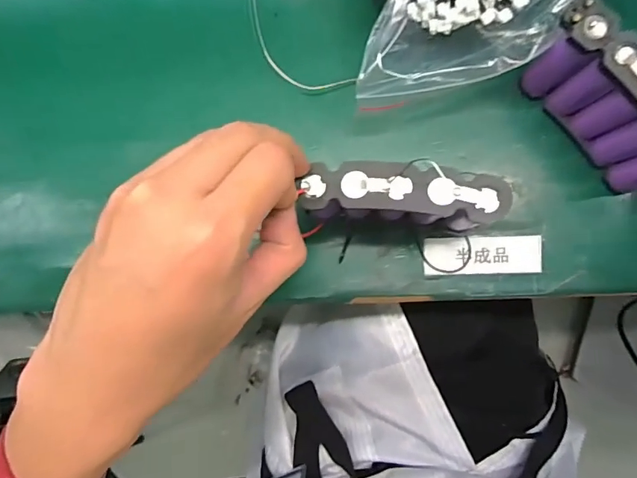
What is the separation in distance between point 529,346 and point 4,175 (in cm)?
51.7

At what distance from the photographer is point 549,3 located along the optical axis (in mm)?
271

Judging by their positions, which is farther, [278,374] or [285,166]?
[278,374]

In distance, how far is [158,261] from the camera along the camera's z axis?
0.497ft

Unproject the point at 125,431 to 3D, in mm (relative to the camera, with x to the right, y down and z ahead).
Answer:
(-78, 79, 178)

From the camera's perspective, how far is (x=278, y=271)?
0.21m

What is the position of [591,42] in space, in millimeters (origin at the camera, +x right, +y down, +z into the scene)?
(143, -101, 248)

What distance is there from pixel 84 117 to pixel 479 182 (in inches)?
11.10

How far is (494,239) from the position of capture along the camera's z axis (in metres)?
0.32

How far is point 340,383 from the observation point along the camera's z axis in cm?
43.9

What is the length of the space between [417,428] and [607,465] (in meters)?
0.77

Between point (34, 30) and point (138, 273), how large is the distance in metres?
0.28

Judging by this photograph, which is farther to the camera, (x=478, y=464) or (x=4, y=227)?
(x=478, y=464)

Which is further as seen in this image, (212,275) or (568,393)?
(568,393)

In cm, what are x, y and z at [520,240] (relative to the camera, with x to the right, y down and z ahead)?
(14.1, 0.3, 31.9)

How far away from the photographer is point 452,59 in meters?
0.29

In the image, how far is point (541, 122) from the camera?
0.33 metres

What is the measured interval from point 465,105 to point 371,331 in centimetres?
22.2

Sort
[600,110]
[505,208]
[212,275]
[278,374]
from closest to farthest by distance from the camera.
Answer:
[212,275] < [505,208] < [600,110] < [278,374]

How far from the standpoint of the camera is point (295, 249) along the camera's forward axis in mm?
214

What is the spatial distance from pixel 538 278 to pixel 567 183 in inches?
2.76

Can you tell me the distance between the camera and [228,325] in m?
0.18

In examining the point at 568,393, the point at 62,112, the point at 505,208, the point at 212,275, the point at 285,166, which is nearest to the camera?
the point at 212,275
